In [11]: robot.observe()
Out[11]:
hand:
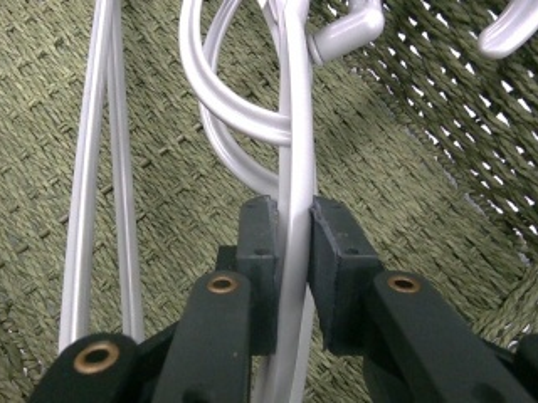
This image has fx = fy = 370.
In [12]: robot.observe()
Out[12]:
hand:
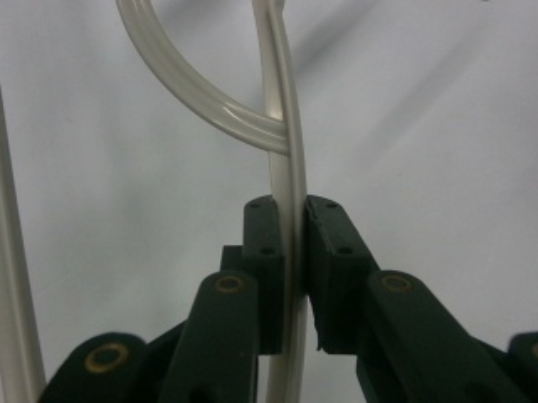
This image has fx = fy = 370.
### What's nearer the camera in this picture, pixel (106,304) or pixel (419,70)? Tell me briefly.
Pixel (106,304).

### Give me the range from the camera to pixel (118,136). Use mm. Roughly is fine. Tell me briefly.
163mm, roughly.

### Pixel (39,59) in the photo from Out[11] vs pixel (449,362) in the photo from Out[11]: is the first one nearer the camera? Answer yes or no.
no

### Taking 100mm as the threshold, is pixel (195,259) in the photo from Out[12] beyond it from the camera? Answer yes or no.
yes

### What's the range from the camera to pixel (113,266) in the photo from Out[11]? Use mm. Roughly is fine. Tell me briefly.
The camera is 195mm from pixel (113,266) in the photo from Out[11].

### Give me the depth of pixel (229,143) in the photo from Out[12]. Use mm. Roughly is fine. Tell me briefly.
Close to 169mm.

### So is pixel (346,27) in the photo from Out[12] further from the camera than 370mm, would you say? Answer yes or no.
no

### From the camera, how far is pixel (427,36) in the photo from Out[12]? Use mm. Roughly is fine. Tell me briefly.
Maybe 188mm.

